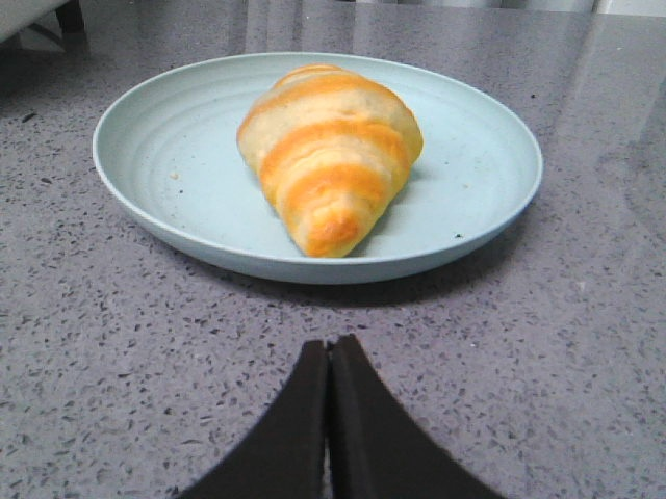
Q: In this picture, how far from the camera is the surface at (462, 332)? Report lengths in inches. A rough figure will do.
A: 7
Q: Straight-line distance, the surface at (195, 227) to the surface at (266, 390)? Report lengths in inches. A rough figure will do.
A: 3
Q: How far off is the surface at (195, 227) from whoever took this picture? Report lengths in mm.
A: 217
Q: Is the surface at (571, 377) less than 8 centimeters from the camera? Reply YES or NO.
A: NO
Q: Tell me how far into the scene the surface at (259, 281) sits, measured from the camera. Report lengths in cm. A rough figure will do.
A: 20
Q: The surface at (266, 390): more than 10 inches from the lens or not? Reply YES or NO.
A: NO
